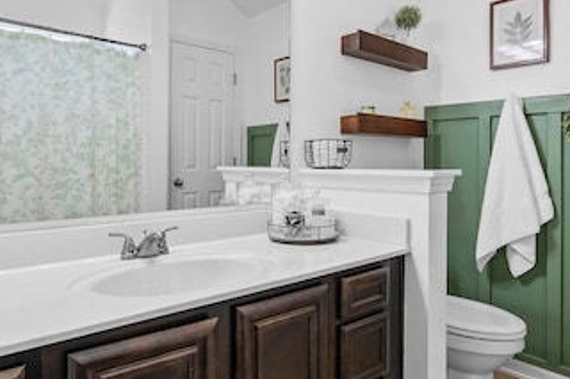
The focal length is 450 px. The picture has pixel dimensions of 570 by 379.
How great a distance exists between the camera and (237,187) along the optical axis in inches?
76.9

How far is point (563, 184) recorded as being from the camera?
2.23 meters

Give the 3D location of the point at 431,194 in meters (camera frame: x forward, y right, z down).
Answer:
(1.61, 0.53, 0.01)

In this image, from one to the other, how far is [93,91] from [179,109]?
12.4 inches

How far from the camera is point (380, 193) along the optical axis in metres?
1.78

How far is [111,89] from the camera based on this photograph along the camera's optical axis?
5.11ft

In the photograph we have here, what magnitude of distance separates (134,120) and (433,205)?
1.13 meters

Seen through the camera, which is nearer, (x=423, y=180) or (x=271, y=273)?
(x=271, y=273)

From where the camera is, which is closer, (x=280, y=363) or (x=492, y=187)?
(x=280, y=363)

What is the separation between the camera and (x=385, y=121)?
2368 mm

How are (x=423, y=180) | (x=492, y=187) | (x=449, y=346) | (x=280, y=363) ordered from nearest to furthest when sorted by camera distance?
(x=280, y=363) < (x=423, y=180) < (x=449, y=346) < (x=492, y=187)

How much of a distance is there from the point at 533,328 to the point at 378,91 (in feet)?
4.92

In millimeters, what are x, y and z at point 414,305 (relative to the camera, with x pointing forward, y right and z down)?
(1712, 490, 431)

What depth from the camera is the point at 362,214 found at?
1.83 meters

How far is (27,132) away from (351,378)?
131 centimetres

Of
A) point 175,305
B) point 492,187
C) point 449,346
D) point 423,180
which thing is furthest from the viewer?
point 492,187

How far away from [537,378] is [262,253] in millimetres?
1776

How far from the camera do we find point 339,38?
2271 millimetres

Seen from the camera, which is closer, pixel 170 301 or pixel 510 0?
pixel 170 301

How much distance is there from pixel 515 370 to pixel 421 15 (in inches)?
82.1

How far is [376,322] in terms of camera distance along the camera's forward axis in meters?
1.60

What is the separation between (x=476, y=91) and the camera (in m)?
2.54

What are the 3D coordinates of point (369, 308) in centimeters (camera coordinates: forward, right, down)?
(157, 29, 41)
